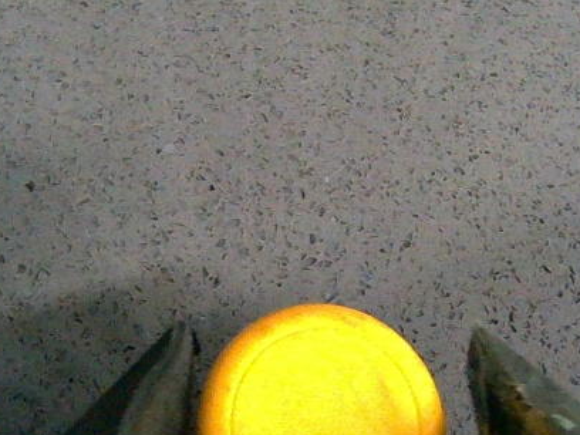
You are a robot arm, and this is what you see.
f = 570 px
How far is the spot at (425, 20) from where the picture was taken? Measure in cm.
22.4 centimeters
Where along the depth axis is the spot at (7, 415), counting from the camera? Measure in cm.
13.8 centimeters
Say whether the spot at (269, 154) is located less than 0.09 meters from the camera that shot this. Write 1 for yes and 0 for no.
0
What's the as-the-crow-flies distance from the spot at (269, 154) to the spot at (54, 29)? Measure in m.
0.099 meters
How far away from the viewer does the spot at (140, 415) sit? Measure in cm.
7.4 centimeters
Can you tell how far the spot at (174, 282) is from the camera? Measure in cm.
16.1 centimeters
